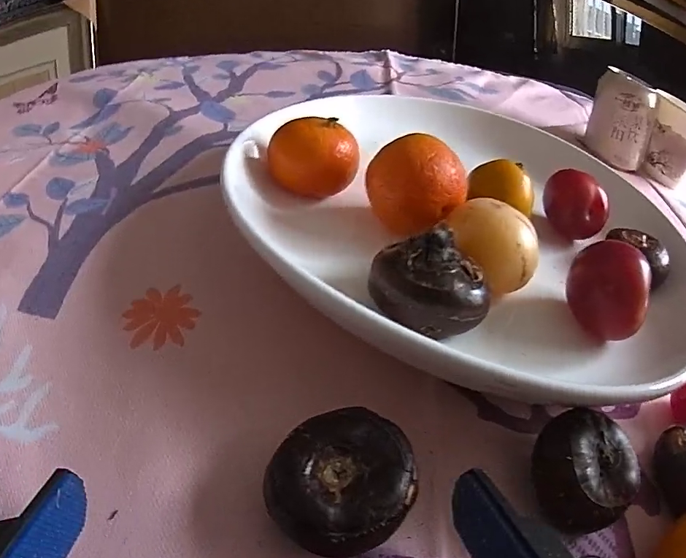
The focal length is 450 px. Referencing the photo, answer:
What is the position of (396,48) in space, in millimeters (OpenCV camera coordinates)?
(156, -589, 1038)

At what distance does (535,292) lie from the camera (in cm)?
19.3

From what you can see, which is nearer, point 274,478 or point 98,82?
point 274,478

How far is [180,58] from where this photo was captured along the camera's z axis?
47.6 centimetres

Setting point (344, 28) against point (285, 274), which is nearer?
point (285, 274)

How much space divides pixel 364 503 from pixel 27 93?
1.901 feet

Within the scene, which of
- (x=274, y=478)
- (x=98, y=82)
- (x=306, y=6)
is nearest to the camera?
(x=274, y=478)

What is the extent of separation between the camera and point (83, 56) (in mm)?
847

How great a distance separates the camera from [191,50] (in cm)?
95.8

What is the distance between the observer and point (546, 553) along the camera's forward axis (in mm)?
70

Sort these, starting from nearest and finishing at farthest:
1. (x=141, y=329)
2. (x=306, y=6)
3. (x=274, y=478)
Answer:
(x=274, y=478) → (x=141, y=329) → (x=306, y=6)

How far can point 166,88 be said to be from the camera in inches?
15.13

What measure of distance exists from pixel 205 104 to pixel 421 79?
23.0cm

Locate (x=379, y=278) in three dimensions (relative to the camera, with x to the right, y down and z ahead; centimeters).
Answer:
(1.3, 0.0, 15.5)

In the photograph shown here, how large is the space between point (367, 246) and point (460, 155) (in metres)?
0.136

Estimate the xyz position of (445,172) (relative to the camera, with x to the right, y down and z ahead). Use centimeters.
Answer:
(4.5, -4.7, 18.7)

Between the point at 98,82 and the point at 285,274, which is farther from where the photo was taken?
the point at 98,82

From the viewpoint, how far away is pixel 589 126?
0.382m

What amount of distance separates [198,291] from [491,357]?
11.9 centimetres

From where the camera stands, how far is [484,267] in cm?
17.2

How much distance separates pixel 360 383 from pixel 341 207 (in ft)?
0.339

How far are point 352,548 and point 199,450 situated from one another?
58 mm

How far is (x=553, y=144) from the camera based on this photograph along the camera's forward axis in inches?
11.46
